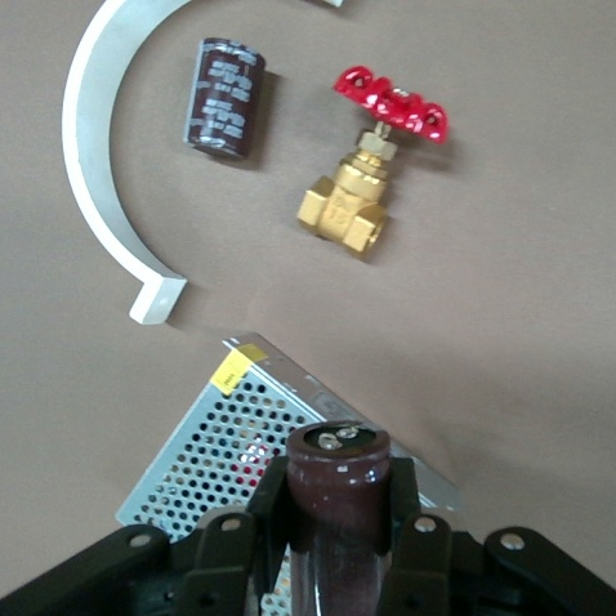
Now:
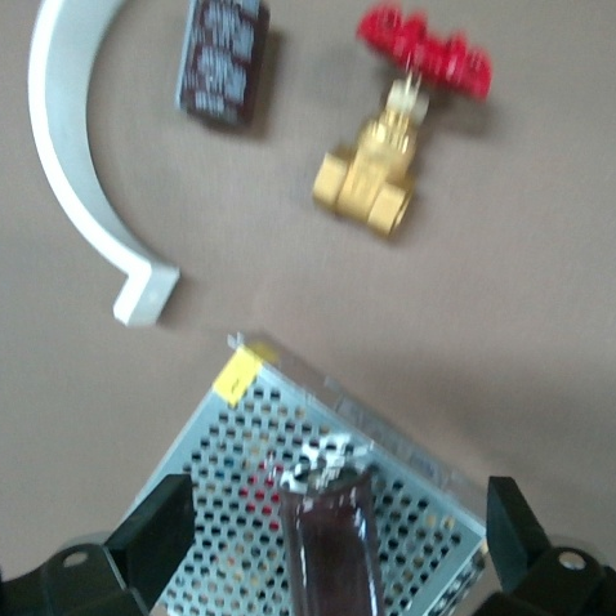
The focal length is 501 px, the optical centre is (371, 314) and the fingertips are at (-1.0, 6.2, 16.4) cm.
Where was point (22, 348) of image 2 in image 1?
[52, 341]
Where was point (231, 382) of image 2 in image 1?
[226, 376]
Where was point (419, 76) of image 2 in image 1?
[387, 124]
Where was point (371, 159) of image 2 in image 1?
[347, 190]
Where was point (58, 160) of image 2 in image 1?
[85, 182]
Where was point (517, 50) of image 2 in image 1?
[477, 98]
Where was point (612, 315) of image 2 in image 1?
[556, 322]
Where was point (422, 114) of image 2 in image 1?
[391, 153]
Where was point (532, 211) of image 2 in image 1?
[488, 236]
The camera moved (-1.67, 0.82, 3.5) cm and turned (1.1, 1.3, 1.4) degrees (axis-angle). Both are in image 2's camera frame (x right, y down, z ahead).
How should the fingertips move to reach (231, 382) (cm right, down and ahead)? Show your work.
Match in image 1: (226, 376)
Lens distortion: small
Without the rotation = (226, 376) rotated by (-1.1, -1.3, -1.4) degrees = (215, 390)
Parallax in x = 215 - 231 = -16 px
Pixels from centre = 215 - 371 = -156 px
Depth = (focal length * move right - pixels from centre * move ahead) / parallax = (501 * (-1.67) - (-156) * 3.5) / (-16) = (-836.67 - (-546)) / (-16) = -290.67 / (-16) = 18.2 cm
Right of the camera = (x - centre x) * depth / focal length = (231 - 371) * 18.2 / 501 = -5.1 cm
Down from the camera = (y - centre y) * depth / focal length = (382 - 314) * 18.2 / 501 = 2.5 cm
From the fingertips = (right, down, depth) - fingertips = (-5.1, 2.5, 18.2) - (-1.0, 6.2, 16.4) = (-4.1, -3.7, 1.8) cm
Between the fingers? no
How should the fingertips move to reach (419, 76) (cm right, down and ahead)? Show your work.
Match in image 1: (387, 124)
Lens distortion: small
Without the rotation = (387, 124) rotated by (-1.1, -1.3, -1.4) degrees = (371, 135)
Parallax in y = 135 - 76 = 59 px
Pixels from centre = 135 - 314 = -179 px
Depth = (focal length * move down - pixels from centre * move ahead) / parallax = (501 * 0.82 - (-179) * 3.5) / 59 = (410.82 - (-626.5)) / 59 = 1037.32 / 59 = 17.6 cm
Right of the camera = (x - centre x) * depth / focal length = (419 - 371) * 17.6 / 501 = 1.7 cm
Down from the camera = (y - centre y) * depth / focal length = (76 - 314) * 17.6 / 501 = -8.4 cm
From the fingertips = (right, down, depth) - fingertips = (1.7, -8.4, 17.6) - (-1.0, 6.2, 16.4) = (2.7, -14.6, 1.2) cm
Between the fingers? no
